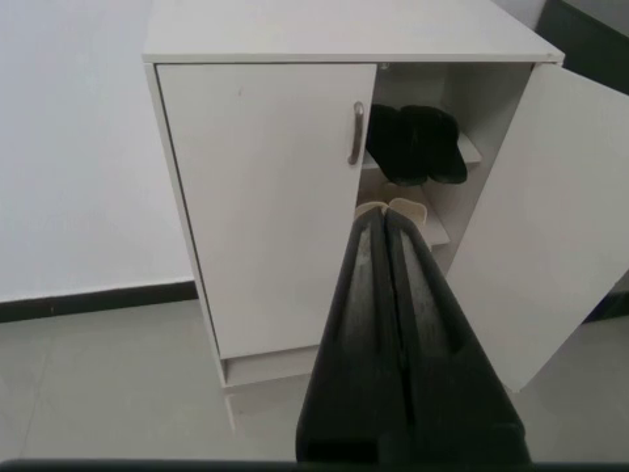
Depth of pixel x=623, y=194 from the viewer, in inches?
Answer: 16.9 inches.
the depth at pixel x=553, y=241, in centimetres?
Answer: 51.6 centimetres.
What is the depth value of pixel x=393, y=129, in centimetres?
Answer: 58.6 centimetres.
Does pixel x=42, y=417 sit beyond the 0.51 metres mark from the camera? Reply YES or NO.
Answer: YES.
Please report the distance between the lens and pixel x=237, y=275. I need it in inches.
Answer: 22.5 inches.
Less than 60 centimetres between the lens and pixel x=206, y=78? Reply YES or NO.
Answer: YES.
